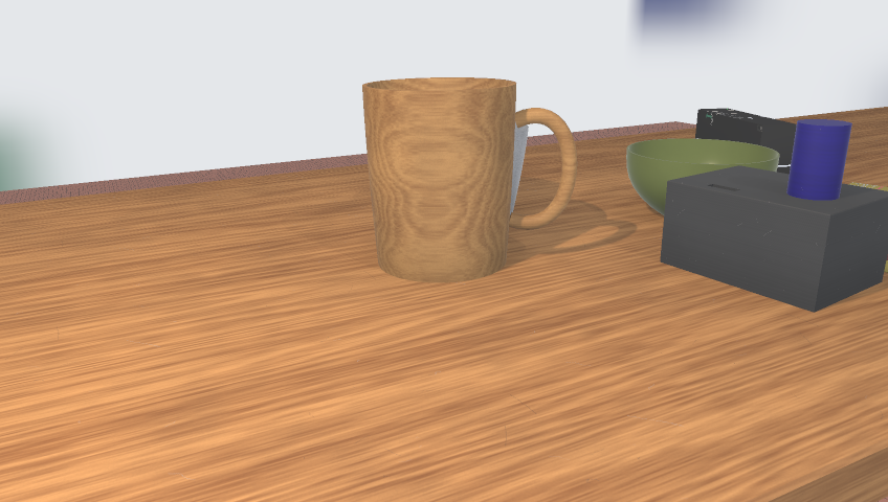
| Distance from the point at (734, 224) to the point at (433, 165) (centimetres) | 18 |
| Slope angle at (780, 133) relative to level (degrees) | 90 |
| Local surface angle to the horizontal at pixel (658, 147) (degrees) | 87 |
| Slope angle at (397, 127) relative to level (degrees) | 89 |
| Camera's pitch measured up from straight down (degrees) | 71 |
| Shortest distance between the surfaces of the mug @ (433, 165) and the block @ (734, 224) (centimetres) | 6 |
